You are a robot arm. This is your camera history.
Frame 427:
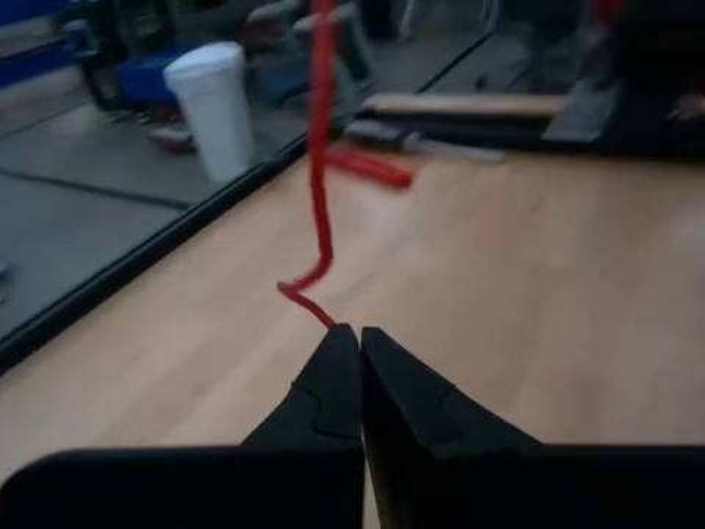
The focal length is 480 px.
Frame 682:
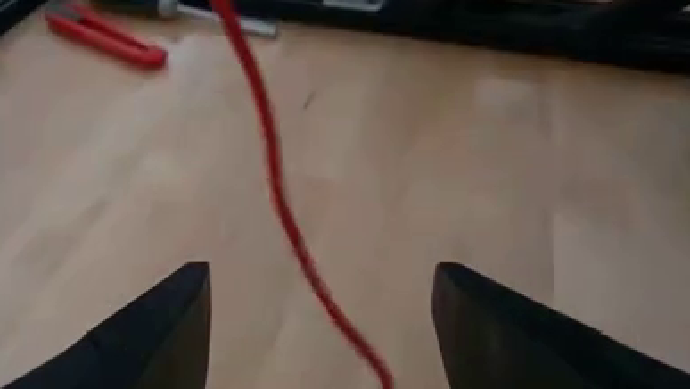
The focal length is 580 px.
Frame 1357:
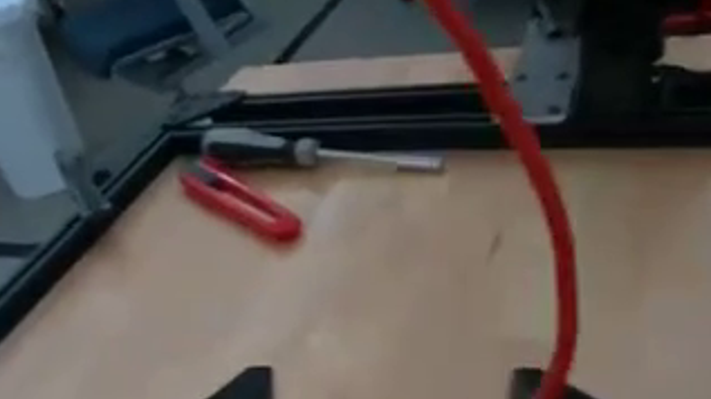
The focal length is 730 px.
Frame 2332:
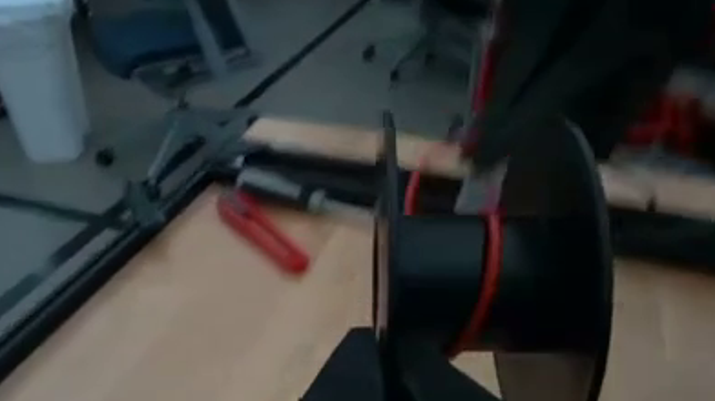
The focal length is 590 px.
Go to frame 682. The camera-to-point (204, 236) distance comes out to 32.9 centimetres.
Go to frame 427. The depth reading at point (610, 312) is 32.4 centimetres.
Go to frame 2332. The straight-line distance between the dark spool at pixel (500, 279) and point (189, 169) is 60.5 centimetres.
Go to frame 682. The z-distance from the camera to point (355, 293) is 30.6 centimetres.
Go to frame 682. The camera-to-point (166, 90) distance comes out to 43.5 centimetres.
